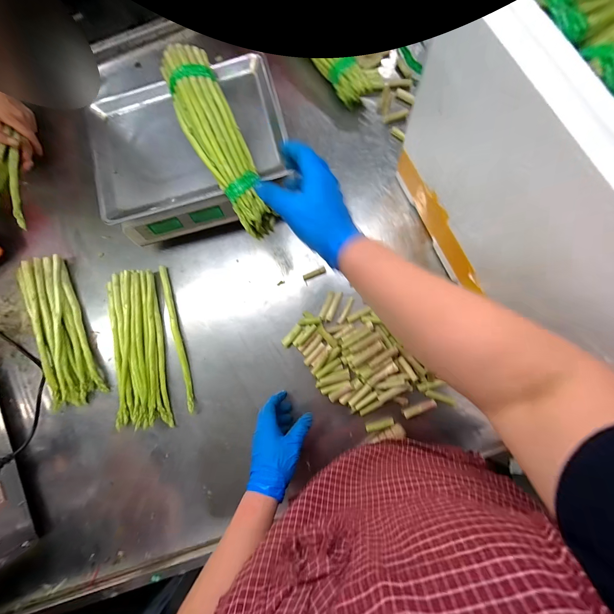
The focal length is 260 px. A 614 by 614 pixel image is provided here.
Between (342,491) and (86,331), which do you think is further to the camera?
(86,331)

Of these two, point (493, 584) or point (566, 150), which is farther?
point (566, 150)

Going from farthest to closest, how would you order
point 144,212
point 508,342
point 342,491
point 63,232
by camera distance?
point 63,232
point 144,212
point 342,491
point 508,342

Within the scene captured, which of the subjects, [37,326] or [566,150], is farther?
[37,326]

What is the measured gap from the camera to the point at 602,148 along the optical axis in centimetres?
20.2

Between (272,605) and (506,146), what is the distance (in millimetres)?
449

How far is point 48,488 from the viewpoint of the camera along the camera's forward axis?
20.88 inches

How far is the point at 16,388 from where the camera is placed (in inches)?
21.70

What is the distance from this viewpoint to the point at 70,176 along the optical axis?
2.067 ft

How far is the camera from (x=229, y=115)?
40.7 cm

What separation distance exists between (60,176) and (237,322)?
0.553 metres

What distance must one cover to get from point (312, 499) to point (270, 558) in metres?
0.068

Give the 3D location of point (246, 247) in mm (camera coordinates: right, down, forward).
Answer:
(-127, -124, 548)

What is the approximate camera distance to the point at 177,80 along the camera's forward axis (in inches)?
16.08

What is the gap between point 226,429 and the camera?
0.512m

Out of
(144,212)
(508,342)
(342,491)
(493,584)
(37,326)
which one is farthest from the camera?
(37,326)

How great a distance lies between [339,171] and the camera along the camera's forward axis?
0.559 metres

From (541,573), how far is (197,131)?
544mm

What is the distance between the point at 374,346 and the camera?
1.536 feet

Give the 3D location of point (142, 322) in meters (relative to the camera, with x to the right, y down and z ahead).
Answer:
(-0.326, 0.030, 0.522)

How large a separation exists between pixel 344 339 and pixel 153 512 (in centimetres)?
49.7

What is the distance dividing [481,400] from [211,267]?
1.636ft

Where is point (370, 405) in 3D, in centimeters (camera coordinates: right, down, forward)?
(11.5, 17.9, 47.8)
